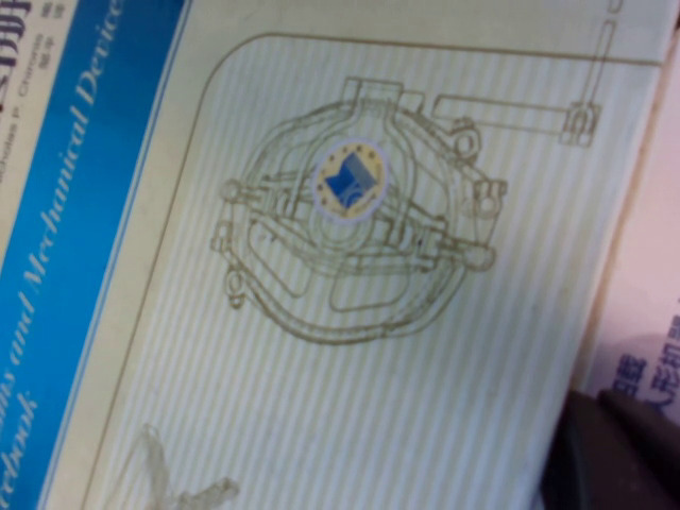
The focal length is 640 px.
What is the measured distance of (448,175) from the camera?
0.135 metres

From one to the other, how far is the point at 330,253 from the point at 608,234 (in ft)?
0.186

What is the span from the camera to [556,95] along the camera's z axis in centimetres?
12.9

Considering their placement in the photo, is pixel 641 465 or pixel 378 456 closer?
pixel 641 465

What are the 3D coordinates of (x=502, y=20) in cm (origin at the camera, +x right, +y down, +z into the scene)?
(3.4, -5.2, 13.6)

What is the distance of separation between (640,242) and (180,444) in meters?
0.109

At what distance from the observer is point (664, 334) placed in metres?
0.123

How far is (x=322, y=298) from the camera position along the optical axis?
143mm

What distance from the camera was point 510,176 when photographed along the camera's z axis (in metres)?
0.130

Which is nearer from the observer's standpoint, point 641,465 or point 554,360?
point 641,465

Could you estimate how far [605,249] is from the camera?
124 millimetres

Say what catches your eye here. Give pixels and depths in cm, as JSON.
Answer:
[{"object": "cover", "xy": [351, 213], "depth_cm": 14.3}]

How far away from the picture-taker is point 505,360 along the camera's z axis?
0.126m

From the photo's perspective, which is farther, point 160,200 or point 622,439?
point 160,200

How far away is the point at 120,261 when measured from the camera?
0.168 m

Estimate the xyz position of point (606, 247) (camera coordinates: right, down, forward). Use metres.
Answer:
(0.051, -0.004, 0.124)

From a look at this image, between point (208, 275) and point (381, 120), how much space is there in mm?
55

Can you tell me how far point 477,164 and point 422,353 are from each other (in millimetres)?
41
